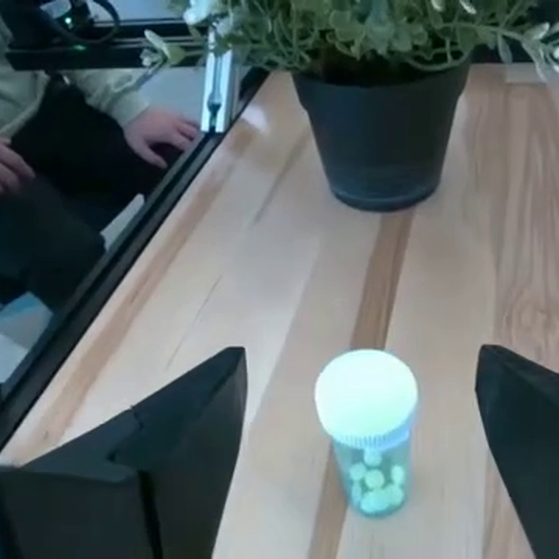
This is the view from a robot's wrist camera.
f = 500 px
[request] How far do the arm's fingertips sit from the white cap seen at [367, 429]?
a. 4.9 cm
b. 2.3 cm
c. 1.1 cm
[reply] b
